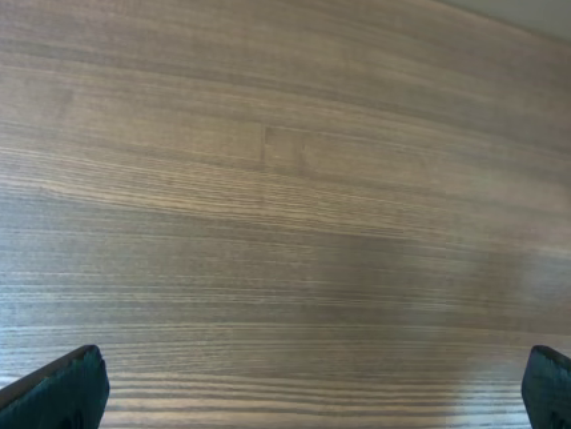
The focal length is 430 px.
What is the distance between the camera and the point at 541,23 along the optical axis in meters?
0.624

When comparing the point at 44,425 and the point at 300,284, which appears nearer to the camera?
the point at 44,425

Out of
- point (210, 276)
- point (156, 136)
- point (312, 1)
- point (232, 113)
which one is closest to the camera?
point (210, 276)

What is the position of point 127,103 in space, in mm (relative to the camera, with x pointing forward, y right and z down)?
(380, -135, -95)

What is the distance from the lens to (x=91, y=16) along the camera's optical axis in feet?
1.352

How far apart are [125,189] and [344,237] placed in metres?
0.182

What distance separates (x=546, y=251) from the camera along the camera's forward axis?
0.436 m

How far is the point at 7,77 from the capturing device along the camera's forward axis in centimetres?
36.0

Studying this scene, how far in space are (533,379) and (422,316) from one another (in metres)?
0.285

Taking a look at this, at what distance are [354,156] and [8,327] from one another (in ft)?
1.007

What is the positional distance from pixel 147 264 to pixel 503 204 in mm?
363

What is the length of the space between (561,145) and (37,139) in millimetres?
572

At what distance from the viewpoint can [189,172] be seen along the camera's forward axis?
365 millimetres

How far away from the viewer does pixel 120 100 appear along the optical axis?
37.9 cm

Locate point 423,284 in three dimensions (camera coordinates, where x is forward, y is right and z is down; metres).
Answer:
(0.376, 0.123, 0.062)

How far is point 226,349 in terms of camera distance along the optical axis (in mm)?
309

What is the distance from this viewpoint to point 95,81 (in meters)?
0.381

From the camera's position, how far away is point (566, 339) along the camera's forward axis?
0.391 m

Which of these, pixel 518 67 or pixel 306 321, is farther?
pixel 518 67

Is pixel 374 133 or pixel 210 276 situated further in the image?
pixel 374 133

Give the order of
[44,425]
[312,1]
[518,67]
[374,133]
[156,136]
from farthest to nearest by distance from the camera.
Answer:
1. [518,67]
2. [312,1]
3. [374,133]
4. [156,136]
5. [44,425]

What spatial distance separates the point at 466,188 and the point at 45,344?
1.293ft

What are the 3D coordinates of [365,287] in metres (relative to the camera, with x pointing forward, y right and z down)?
(0.360, 0.068, 0.061)
